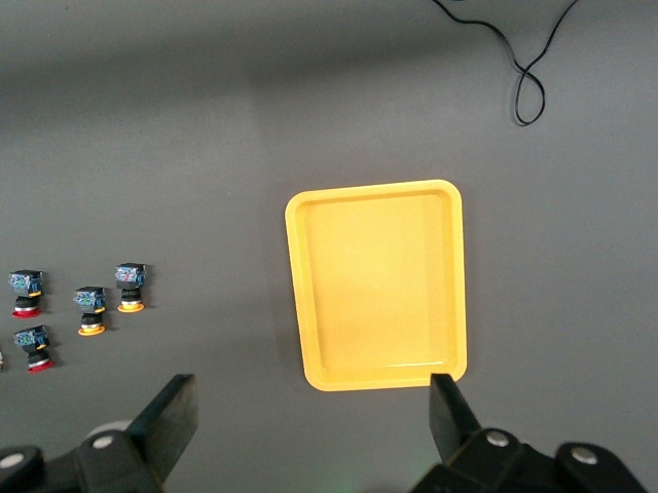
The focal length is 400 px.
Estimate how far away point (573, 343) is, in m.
0.653
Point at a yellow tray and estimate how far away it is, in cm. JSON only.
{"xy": [377, 249], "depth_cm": 63.9}
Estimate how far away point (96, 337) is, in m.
0.711
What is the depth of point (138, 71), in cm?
61.2
